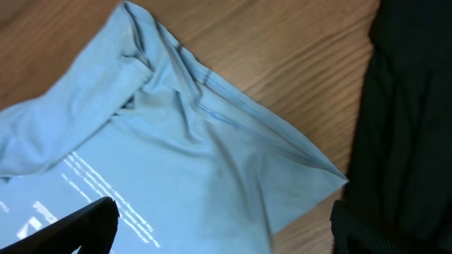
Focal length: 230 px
What's the spacing between the jaw tips and the long black garment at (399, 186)? Reply in plain English.
The fingertips are 0.250 m from the long black garment.
